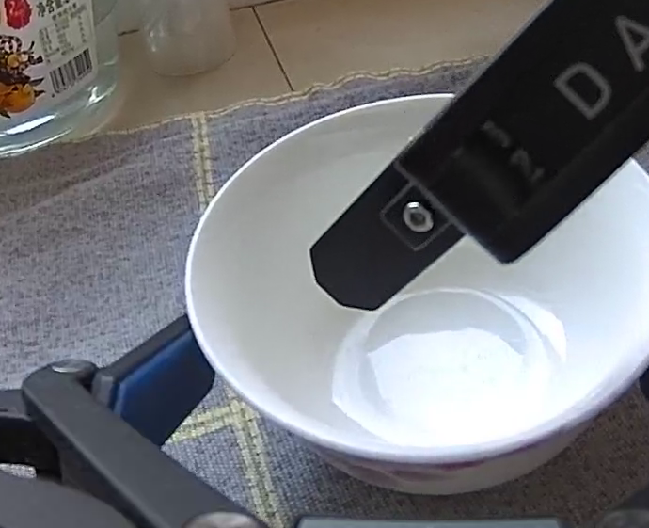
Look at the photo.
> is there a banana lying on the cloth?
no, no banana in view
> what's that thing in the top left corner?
it's a clear container with a label that has a barcode and fruit pictures on it.
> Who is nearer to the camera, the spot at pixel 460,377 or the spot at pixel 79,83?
the spot at pixel 460,377
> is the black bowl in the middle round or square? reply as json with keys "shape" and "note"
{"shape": "round", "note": "the bowl is white, not black"}
